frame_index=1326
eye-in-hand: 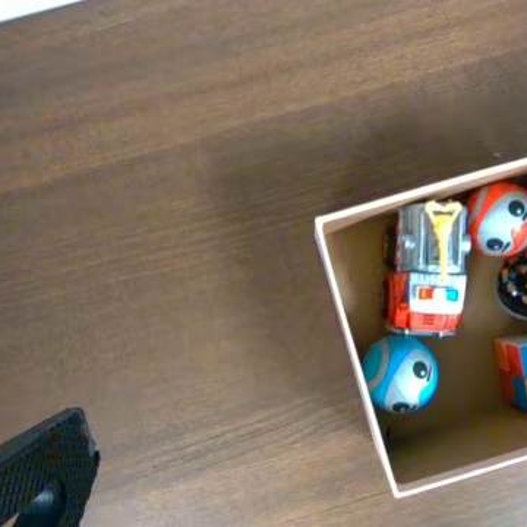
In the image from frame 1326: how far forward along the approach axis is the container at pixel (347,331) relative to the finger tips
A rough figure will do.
187 millimetres
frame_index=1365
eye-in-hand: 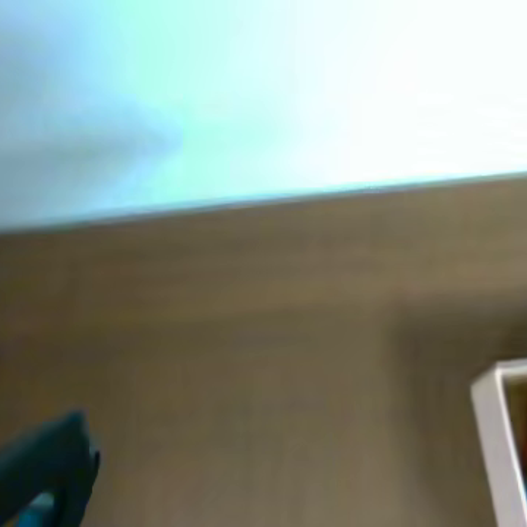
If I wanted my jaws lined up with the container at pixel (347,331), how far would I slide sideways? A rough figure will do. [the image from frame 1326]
15 millimetres to the right
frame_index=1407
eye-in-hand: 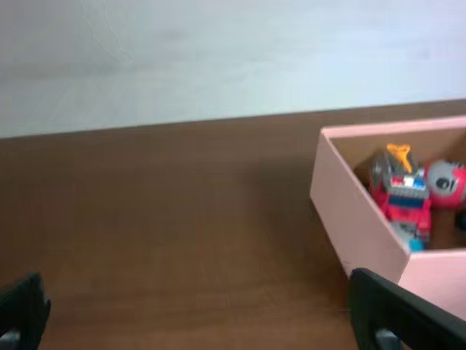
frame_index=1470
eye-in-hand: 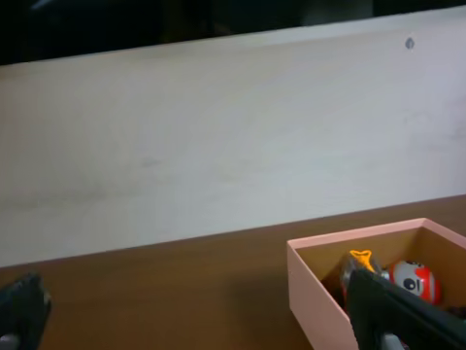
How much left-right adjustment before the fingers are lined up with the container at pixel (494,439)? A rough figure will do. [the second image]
150 millimetres to the right
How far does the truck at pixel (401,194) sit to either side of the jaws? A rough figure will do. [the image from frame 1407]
206 millimetres to the right
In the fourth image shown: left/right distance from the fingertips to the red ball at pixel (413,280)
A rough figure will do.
254 millimetres to the right
